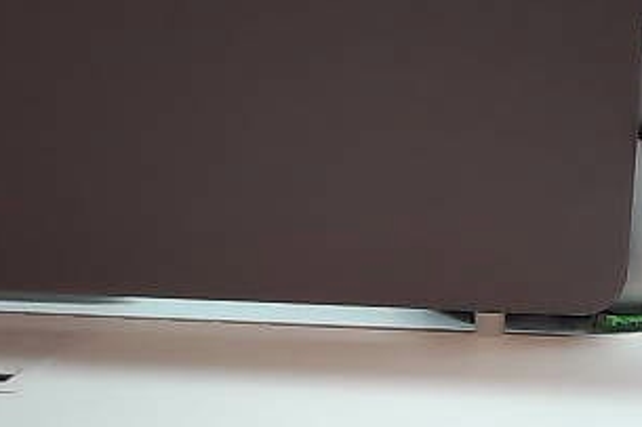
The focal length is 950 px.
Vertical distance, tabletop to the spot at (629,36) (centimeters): 22
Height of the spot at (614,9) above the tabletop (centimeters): 24
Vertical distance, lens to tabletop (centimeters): 26
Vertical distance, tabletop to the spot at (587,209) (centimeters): 10
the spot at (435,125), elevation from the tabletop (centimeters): 16
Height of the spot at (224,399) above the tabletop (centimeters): 0
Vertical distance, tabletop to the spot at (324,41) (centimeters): 22
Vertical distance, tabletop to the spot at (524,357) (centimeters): 0
